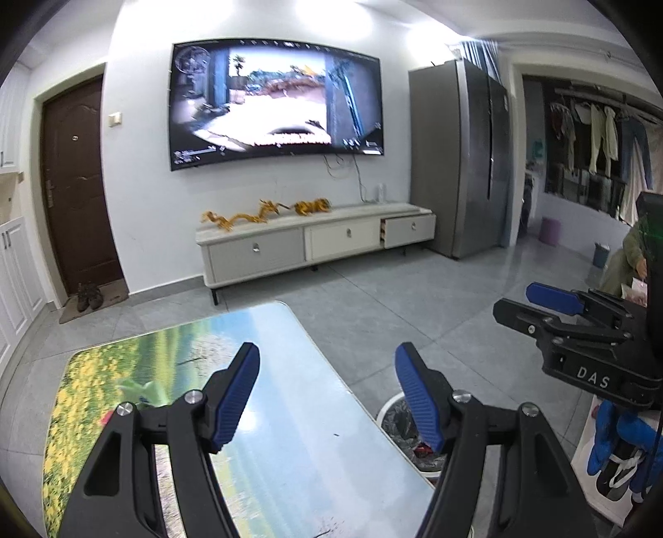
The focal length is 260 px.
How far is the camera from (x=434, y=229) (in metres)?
2.064

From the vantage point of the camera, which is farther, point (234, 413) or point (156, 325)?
point (156, 325)

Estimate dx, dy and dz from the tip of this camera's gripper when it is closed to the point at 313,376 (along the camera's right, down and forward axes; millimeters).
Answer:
(-22, 119, 248)

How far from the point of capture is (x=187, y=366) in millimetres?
387

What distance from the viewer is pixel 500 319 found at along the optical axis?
15.0 cm

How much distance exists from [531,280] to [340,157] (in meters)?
1.844

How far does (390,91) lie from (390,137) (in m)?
0.442

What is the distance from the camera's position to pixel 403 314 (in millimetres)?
1308

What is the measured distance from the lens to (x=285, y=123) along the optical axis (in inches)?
54.69

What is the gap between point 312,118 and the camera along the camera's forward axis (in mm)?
1457

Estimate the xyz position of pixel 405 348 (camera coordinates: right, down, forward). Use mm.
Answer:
(36, 32, 112)

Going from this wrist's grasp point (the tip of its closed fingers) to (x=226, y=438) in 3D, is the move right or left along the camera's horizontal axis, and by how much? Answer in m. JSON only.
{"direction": "left", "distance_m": 0.035}

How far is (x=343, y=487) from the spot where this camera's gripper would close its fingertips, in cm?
21.9

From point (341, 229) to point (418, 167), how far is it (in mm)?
1053

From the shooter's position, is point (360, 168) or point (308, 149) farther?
point (360, 168)

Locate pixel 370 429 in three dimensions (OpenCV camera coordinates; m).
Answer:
(0.056, 0.198, 0.289)

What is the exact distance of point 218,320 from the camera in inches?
20.11

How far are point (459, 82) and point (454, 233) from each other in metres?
1.279

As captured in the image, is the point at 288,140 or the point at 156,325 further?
the point at 288,140

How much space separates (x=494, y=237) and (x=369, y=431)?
2.610 m

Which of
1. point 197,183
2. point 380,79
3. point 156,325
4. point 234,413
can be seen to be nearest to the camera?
point 234,413

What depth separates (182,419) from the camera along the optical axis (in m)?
0.064

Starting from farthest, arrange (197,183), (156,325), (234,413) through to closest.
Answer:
(197,183) → (156,325) → (234,413)

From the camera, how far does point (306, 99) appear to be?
4.511 ft

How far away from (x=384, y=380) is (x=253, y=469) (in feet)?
2.494

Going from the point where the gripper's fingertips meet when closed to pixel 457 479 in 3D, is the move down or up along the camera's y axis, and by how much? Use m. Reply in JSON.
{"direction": "down", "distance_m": 0.018}

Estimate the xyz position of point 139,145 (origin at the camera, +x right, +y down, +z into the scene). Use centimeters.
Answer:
(-113.6, -80.6, 105.7)
